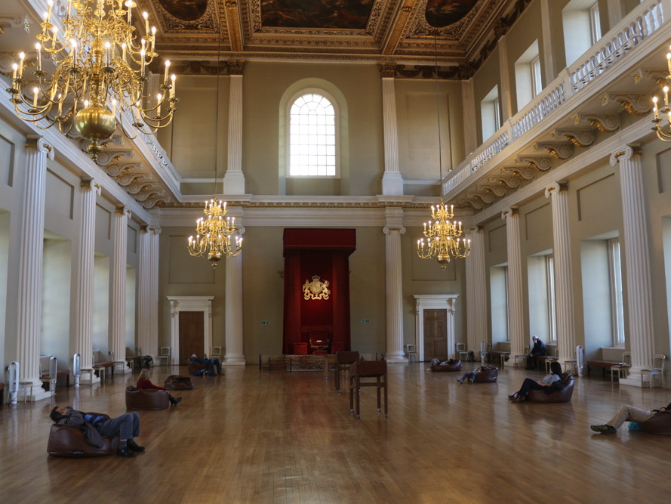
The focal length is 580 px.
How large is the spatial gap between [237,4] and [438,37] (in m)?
7.46

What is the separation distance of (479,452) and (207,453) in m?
2.94

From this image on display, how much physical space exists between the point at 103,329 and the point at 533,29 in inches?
588

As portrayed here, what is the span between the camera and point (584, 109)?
12015mm

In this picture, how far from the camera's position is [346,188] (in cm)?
2171

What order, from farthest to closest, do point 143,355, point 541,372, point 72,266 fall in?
point 143,355 > point 541,372 > point 72,266

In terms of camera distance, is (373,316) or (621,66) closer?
(621,66)

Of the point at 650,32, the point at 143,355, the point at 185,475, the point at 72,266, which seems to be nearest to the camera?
the point at 185,475

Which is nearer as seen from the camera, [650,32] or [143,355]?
[650,32]

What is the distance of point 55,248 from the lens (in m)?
13.5

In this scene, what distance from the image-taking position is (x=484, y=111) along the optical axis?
21056mm

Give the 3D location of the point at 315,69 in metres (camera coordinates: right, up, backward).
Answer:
(-0.75, 6.99, -22.00)

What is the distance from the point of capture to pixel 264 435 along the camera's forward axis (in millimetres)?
7287

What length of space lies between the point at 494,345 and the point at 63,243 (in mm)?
14301

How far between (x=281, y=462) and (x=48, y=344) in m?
9.64

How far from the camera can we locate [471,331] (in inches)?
831

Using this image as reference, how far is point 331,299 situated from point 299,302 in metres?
2.07

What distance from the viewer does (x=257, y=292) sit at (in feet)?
68.1

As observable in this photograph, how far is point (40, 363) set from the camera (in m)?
12.5

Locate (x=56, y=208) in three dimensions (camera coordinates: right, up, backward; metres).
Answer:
(-6.16, 0.95, -12.67)

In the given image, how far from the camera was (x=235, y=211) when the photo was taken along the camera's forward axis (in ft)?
67.6

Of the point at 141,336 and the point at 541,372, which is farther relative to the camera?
the point at 141,336

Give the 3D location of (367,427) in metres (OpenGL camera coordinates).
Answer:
(0.43, -2.37, -7.80)
